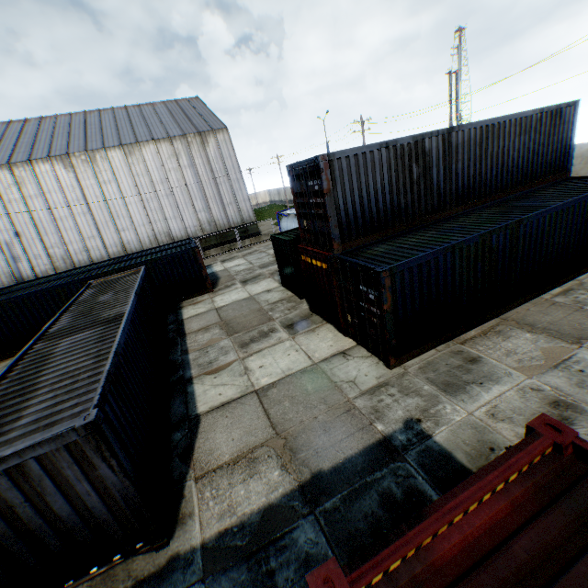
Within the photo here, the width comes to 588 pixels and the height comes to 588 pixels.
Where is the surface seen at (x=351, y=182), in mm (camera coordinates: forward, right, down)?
(9180, 1793, -3485)

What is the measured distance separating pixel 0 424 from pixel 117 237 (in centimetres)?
2630

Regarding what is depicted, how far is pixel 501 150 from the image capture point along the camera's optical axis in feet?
36.9

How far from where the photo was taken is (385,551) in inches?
83.5

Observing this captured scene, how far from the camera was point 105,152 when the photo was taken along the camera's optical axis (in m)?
26.5

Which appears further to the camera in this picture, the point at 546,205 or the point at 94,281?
the point at 94,281

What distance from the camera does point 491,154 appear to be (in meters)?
11.1

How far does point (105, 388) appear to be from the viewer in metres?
5.09

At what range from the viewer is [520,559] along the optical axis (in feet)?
6.60

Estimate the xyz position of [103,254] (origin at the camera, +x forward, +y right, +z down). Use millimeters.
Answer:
(27000, -17508, -3670)

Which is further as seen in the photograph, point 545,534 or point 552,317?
point 552,317

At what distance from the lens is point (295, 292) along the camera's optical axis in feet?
48.8

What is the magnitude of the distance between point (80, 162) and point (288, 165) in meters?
25.3

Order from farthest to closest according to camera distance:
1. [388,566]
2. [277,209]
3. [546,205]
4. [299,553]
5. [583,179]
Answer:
[277,209] > [583,179] > [546,205] > [299,553] > [388,566]

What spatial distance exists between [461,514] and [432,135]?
1080 cm

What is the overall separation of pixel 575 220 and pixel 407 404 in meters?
9.04

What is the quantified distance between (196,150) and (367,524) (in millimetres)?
32084

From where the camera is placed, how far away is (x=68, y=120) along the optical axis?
31781 mm

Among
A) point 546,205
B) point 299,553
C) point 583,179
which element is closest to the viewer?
point 299,553

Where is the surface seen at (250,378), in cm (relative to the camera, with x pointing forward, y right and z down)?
(940, -140, 272)

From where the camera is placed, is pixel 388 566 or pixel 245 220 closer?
pixel 388 566

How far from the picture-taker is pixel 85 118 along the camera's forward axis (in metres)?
32.2

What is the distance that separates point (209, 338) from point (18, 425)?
8.00 m
